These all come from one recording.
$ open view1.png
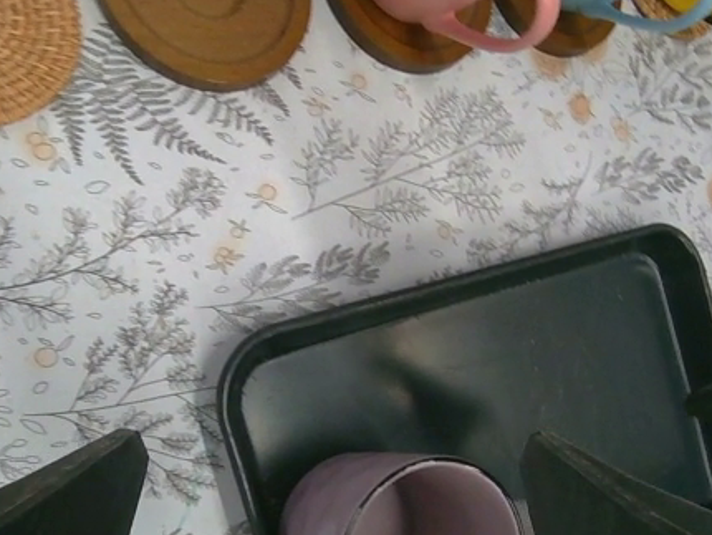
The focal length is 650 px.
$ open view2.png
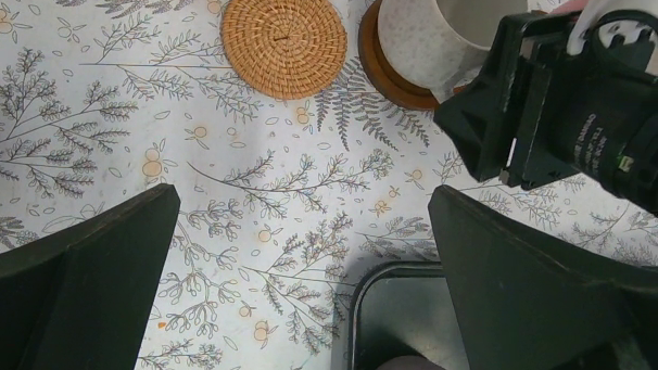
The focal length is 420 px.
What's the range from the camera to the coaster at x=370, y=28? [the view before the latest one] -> Somewhere near 13.9 inches.
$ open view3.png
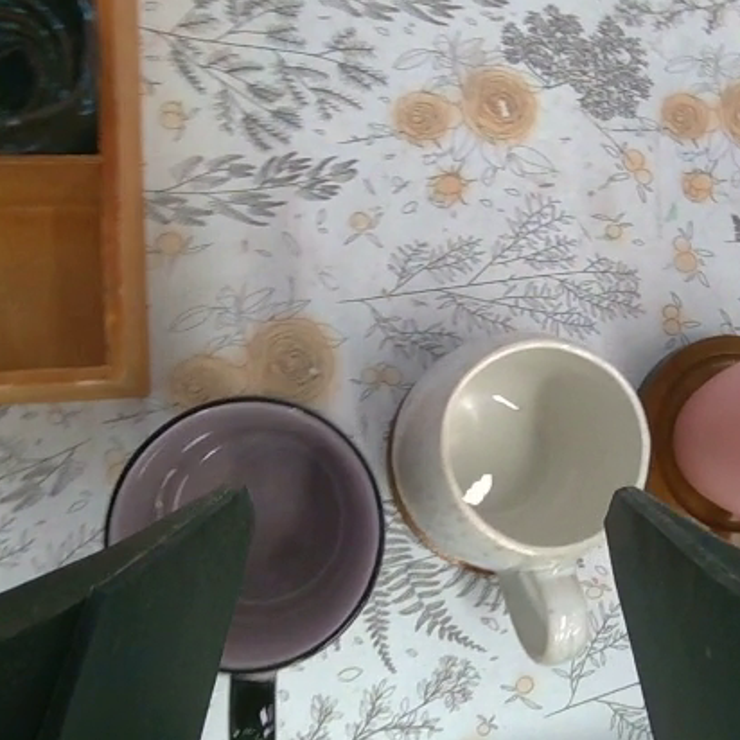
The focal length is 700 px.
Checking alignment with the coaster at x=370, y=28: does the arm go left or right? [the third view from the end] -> The answer is right.
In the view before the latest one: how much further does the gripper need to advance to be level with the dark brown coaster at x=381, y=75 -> 7.0 inches ahead.
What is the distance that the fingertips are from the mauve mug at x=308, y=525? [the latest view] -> The fingertips are 6.7 inches from the mauve mug at x=308, y=525.
